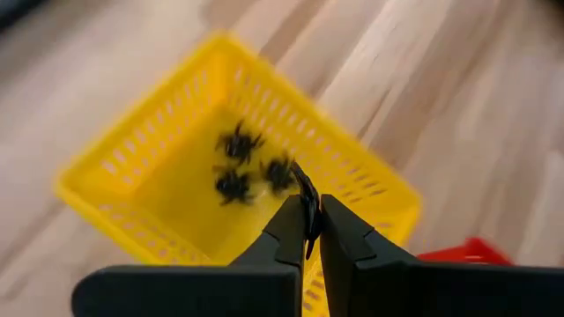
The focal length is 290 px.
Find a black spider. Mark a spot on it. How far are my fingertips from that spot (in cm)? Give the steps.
Where the fingertips would meet: pixel (310, 210), depth ≈ 11.0 cm
Black spider: pixel (232, 183), depth ≈ 18.7 cm
Forward = object depth - fingertip depth = 18.7 - 11.0 = 7.7 cm
Right of the fingertips ≈ -4.4 cm
Down from the fingertips ≈ -0.4 cm
Straight-line distance = sqrt(forward^2 + right^2 + down^2) = sqrt(7.7^2 + (-4.4)^2 + (-0.4)^2) = 8.9 cm
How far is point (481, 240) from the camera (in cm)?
17.0
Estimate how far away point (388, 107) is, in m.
0.24
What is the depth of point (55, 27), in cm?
18.4
